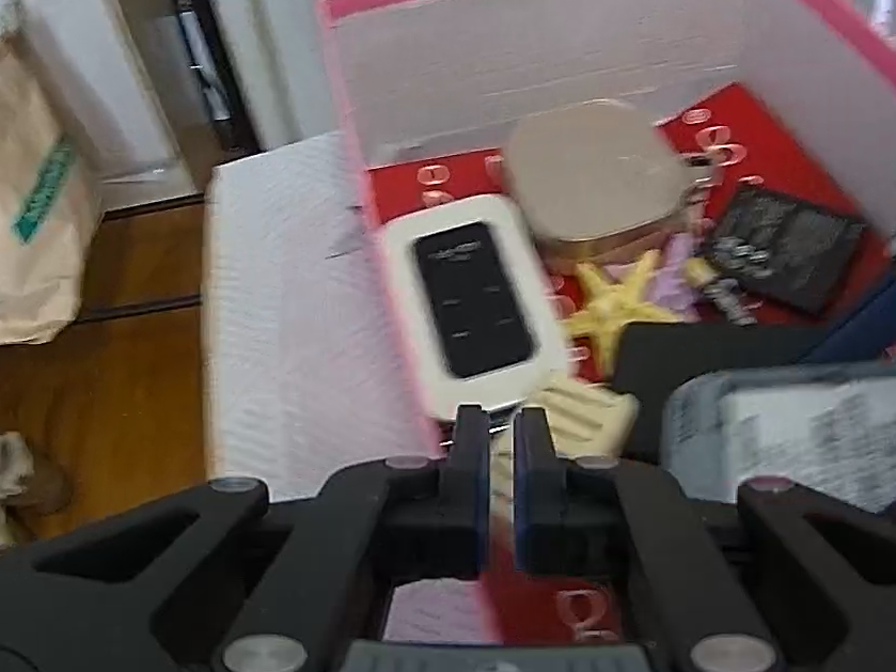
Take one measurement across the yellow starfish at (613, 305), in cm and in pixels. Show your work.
Actual size: about 4.2 cm
Edges: (571, 338), (653, 275)
Size in pixels = sqrt((653 - 571)^2 + (338 - 275)^2) = 103 px
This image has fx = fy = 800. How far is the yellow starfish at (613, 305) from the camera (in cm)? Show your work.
Distance from the camera = focal length * actual size / size in pixels = 800 * 4.2 / 103 = 32.6 cm
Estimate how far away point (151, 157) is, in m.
1.25
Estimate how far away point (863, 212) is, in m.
0.32
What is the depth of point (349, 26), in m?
0.32
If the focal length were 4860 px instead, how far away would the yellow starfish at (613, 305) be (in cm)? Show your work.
Distance from the camera = focal length * actual size / size in pixels = 4860 * 4.2 / 103 = 198.2 cm
